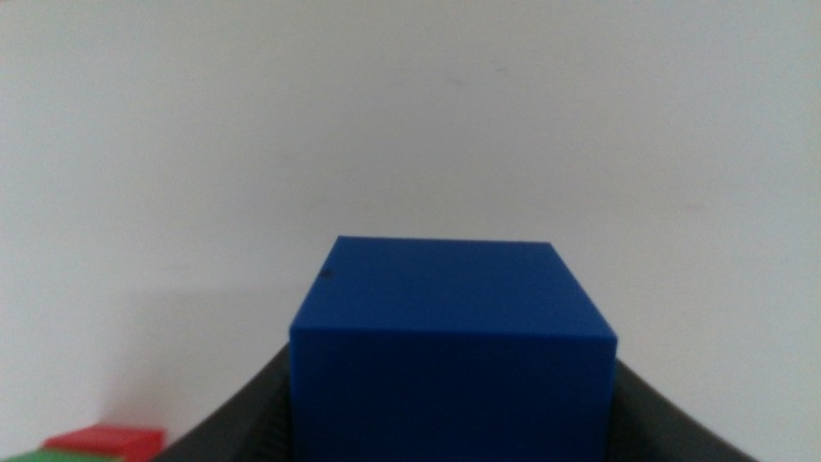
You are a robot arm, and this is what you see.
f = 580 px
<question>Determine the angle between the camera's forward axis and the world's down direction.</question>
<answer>9 deg</answer>
